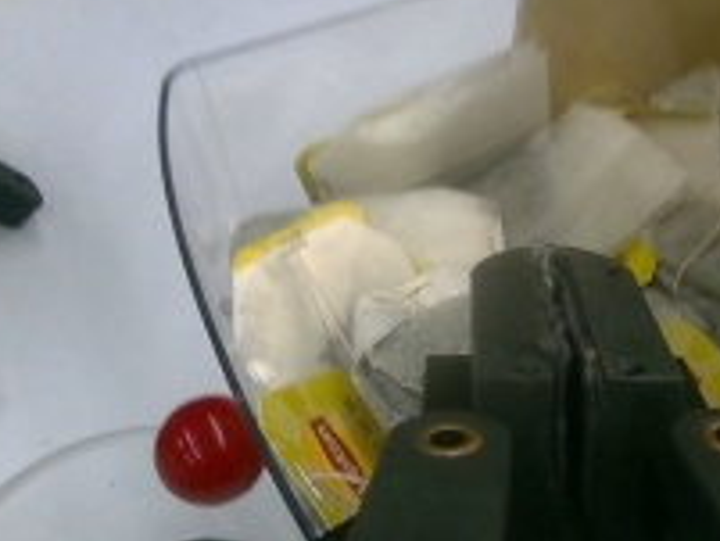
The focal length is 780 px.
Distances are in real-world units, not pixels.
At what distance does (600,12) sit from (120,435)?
20.1cm

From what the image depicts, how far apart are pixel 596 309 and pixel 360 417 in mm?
31

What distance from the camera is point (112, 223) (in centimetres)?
33.0

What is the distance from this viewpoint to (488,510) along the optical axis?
2.38 inches

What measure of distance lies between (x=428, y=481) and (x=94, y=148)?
32.3 cm

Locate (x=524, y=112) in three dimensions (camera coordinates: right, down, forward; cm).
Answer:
(3.7, -3.5, 16.8)

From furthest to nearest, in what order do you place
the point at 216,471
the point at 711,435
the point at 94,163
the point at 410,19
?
1. the point at 410,19
2. the point at 94,163
3. the point at 216,471
4. the point at 711,435

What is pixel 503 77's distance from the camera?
0.161m

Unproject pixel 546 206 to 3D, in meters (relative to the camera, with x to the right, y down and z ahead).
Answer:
(0.040, -0.014, 0.163)

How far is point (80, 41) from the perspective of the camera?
1.325 feet

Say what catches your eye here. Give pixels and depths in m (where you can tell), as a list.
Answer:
- red knob (209, 449): 0.123 m
- grey tea bag (406, 349)

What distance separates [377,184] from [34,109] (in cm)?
26.0

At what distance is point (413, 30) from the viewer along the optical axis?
0.423m

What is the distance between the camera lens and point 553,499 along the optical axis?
0.081m

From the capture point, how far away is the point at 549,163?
0.550ft

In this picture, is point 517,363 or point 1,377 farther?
point 1,377

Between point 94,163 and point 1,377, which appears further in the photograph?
point 94,163

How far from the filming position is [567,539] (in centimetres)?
8.2
